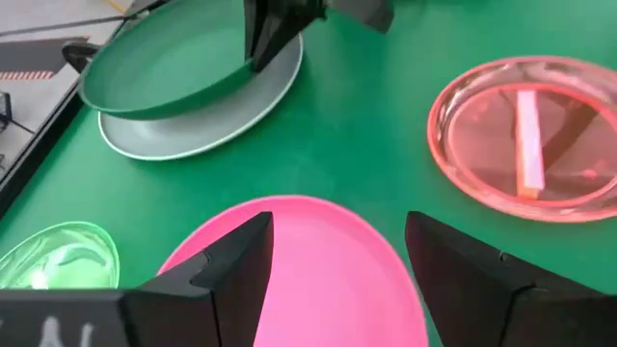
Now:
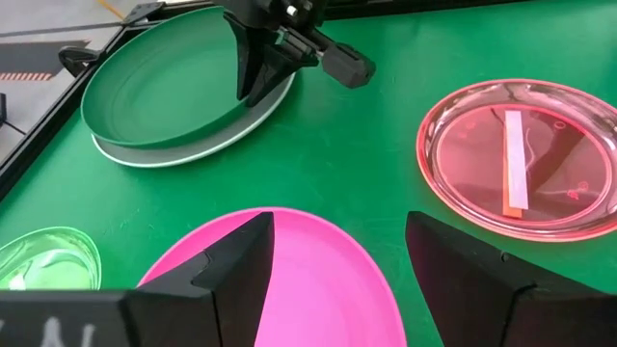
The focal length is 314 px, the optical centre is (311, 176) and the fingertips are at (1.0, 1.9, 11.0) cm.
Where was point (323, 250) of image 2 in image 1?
[339, 237]
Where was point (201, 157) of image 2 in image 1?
[211, 149]
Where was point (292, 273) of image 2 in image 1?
[308, 261]
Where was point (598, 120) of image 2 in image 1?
[614, 96]
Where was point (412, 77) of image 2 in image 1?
[421, 60]
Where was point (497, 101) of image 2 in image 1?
[510, 81]
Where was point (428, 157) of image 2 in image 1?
[440, 141]
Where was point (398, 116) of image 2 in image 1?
[407, 101]
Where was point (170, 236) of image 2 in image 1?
[185, 227]
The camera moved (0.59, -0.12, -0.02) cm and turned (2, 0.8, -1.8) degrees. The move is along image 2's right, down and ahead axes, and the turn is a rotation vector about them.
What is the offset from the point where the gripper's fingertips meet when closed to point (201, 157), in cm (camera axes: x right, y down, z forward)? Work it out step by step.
Same point in image 1: (211, 149)
Lens distortion: small
Corrected for the turn = (211, 149) rotated by (-2, -0.8, 1.8) degrees = (207, 157)
Parallax in x = 207 - 201 = 6 px, too small to triangulate
Depth: about 32.1 cm
Right of the camera = (x - centre x) * depth / focal length = (201 - 311) * 32.1 / 314 = -11.2 cm
Down from the camera = (y - centre y) * depth / focal length = (157 - 176) * 32.1 / 314 = -1.9 cm
From the fingertips = (right, down, depth) - fingertips = (-11.2, -1.9, 32.1) - (1.0, 1.9, 11.0) = (-12.2, -3.8, 21.1) cm
Would the fingertips close on that exact spot? no
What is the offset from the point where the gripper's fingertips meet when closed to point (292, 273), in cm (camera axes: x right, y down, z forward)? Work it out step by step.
Same point in image 1: (308, 261)
Lens distortion: small
Corrected for the turn = (308, 261) rotated by (-2, -0.8, 1.8) degrees = (301, 273)
Parallax in x = 301 - 292 = 9 px, too small to triangulate
Depth: about 22.7 cm
Right of the camera = (x - centre x) * depth / focal length = (292 - 311) * 22.7 / 314 = -1.4 cm
Down from the camera = (y - centre y) * depth / focal length = (273 - 176) * 22.7 / 314 = 7.0 cm
From the fingertips = (right, down, depth) - fingertips = (-1.4, 7.0, 22.7) - (1.0, 1.9, 11.0) = (-2.4, 5.1, 11.7) cm
Would the fingertips close on that exact spot? no
